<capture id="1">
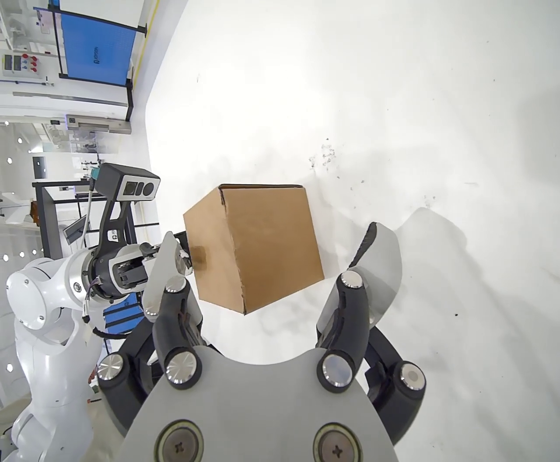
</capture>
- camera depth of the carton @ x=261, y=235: 15.0 centimetres
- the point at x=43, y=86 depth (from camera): 243.2 centimetres
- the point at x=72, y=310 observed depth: 26.4 centimetres
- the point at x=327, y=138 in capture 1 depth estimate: 15.8 centimetres
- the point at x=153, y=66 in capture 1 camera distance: 229.2 centimetres
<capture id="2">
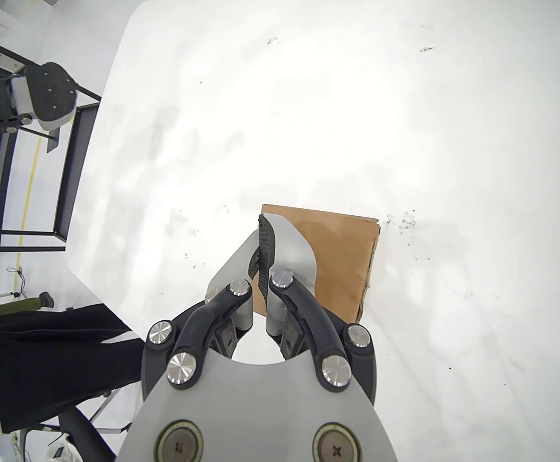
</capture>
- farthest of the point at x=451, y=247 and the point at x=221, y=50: the point at x=221, y=50
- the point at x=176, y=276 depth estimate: 30.5 centimetres
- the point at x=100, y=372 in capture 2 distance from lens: 65.3 centimetres
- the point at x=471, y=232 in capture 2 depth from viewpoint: 16.3 centimetres
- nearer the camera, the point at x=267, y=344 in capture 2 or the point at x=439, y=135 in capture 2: the point at x=439, y=135 in capture 2
